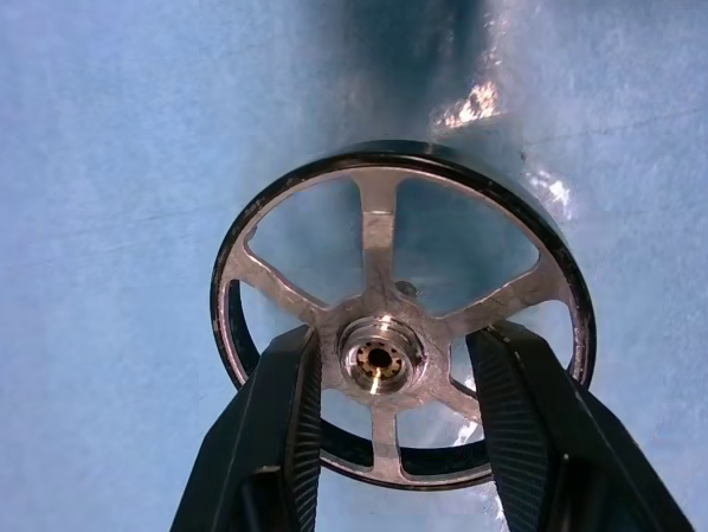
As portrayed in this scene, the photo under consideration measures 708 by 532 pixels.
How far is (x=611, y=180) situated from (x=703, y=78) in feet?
0.11

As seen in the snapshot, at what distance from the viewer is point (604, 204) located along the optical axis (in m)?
0.13

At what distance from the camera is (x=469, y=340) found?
10.5cm

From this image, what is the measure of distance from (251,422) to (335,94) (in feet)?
0.34

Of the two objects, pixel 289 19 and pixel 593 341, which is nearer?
pixel 593 341

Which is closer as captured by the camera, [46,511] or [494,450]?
[494,450]

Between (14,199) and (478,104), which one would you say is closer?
(478,104)

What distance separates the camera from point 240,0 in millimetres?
138

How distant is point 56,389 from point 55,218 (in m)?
0.07

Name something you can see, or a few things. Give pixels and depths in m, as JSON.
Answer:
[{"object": "spoked rotor", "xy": [379, 238], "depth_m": 0.099}]

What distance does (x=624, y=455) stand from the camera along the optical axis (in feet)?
0.21

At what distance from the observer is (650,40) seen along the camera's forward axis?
0.396 ft

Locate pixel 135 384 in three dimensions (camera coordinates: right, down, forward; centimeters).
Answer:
(-8.7, 4.7, 18.4)

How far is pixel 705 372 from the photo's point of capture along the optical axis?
13.9 centimetres

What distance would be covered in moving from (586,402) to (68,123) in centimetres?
17.6

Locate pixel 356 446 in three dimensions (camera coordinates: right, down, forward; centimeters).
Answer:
(0.1, 4.8, 12.4)

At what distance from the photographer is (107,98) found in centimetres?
15.5

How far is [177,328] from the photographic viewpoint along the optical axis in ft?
0.57
